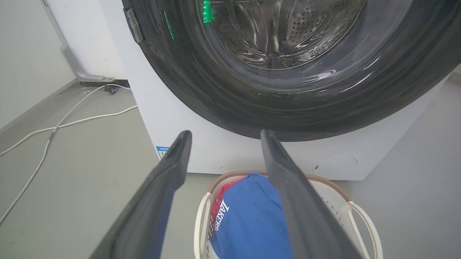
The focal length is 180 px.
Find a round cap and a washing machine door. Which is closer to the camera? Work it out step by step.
Round cap: at (337, 166), depth ≈ 47.9 cm
Washing machine door: at (223, 104), depth ≈ 33.2 cm
Comparison: 33.2 < 47.9
Closer: washing machine door
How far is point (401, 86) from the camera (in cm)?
27.3
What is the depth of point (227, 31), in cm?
30.8
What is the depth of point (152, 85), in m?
0.35
